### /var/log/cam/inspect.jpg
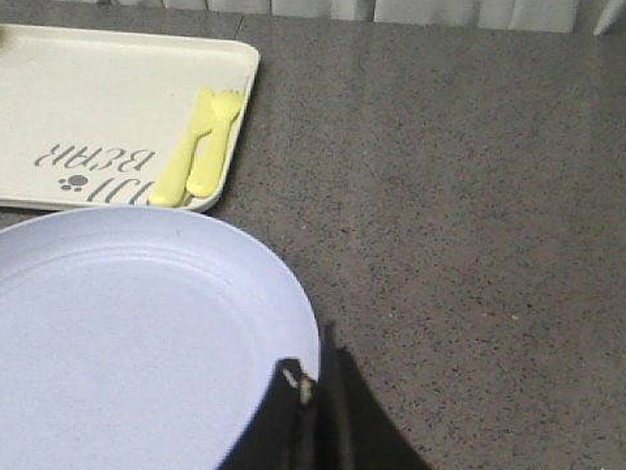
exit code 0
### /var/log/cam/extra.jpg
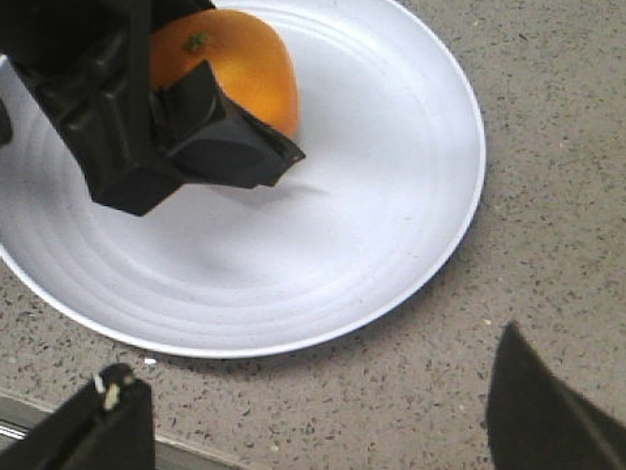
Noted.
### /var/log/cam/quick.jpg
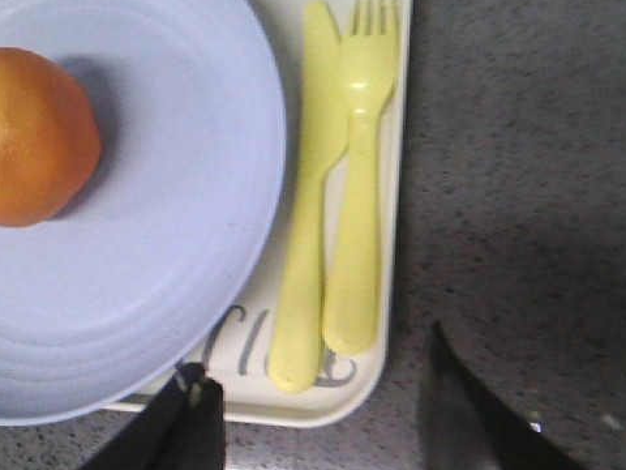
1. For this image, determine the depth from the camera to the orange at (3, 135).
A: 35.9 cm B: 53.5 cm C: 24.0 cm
C: 24.0 cm
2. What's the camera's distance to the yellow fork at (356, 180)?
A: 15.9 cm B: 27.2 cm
B: 27.2 cm
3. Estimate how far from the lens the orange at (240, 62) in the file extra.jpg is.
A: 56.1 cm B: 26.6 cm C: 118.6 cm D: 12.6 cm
B: 26.6 cm
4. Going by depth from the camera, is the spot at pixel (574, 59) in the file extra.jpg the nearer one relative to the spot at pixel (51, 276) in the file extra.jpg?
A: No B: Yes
A: No
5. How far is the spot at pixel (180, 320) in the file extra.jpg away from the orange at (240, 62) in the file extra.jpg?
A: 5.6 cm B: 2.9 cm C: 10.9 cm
C: 10.9 cm
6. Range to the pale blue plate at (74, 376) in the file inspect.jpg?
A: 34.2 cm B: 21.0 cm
A: 34.2 cm
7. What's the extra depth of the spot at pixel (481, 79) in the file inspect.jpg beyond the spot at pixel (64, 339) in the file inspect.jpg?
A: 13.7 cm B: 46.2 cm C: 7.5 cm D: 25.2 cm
D: 25.2 cm
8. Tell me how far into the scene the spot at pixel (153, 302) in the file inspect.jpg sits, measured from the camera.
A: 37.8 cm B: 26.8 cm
A: 37.8 cm
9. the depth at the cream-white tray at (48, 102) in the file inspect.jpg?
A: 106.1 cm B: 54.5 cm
B: 54.5 cm
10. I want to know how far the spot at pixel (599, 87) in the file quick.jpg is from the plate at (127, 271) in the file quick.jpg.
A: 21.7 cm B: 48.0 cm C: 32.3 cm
A: 21.7 cm
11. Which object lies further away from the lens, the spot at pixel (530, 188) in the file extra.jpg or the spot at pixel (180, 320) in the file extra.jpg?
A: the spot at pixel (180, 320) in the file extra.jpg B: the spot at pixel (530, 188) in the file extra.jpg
B: the spot at pixel (530, 188) in the file extra.jpg
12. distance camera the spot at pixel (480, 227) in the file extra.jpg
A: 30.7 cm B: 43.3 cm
A: 30.7 cm
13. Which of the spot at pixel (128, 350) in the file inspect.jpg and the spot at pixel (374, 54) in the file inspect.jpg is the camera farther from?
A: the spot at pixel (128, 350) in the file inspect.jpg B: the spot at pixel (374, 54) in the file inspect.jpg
B: the spot at pixel (374, 54) in the file inspect.jpg
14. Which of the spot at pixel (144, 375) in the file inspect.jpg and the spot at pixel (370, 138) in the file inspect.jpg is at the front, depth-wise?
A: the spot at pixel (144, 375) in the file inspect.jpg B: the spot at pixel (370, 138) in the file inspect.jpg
A: the spot at pixel (144, 375) in the file inspect.jpg
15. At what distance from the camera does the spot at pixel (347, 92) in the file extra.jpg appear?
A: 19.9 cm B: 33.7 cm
B: 33.7 cm
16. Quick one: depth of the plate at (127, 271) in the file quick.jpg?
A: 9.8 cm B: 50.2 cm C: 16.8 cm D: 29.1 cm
D: 29.1 cm
